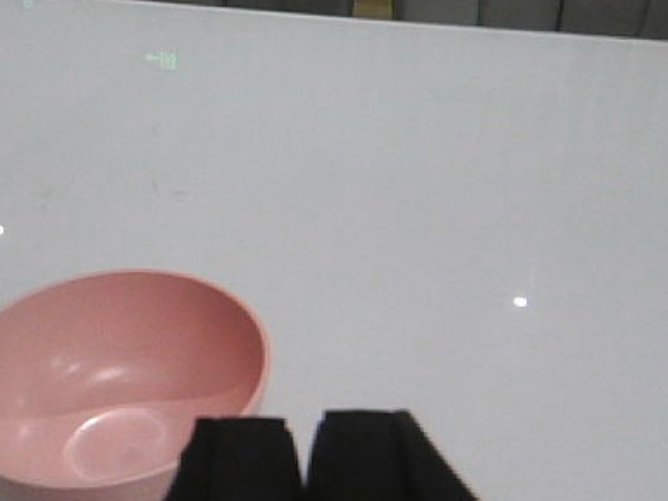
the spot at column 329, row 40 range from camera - 841 millimetres
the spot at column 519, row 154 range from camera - 648 millimetres
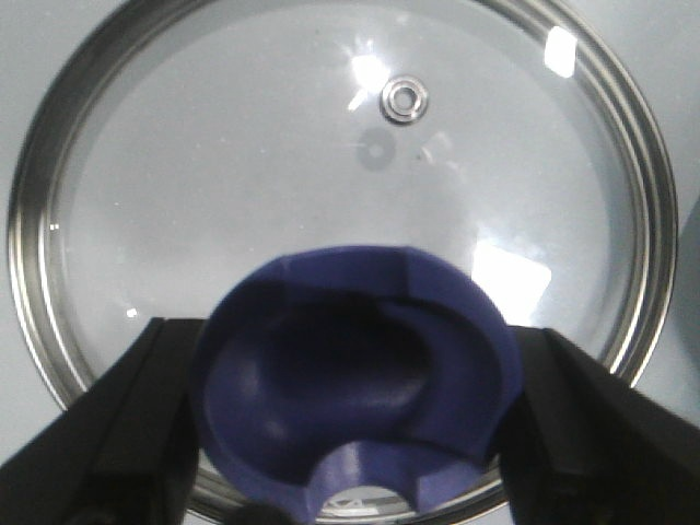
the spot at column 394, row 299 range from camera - 97 millimetres
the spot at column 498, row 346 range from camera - 95 millimetres
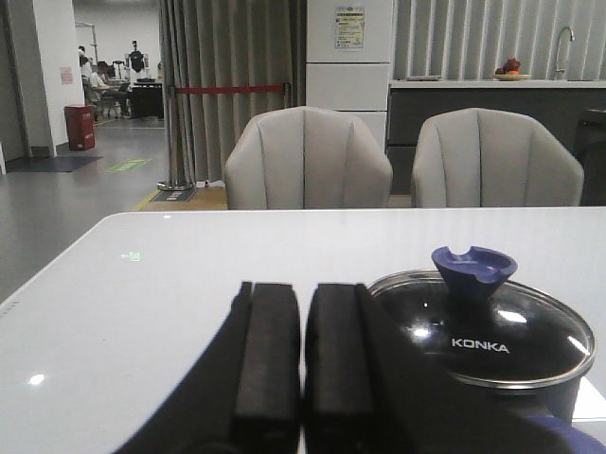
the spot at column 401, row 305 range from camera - 379 millimetres
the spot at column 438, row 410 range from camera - 71 millimetres
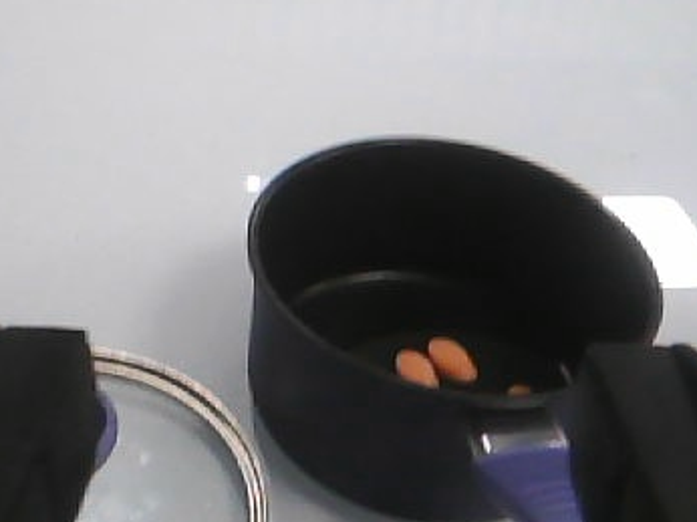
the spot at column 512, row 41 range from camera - 759 millimetres
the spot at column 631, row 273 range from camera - 411 millimetres
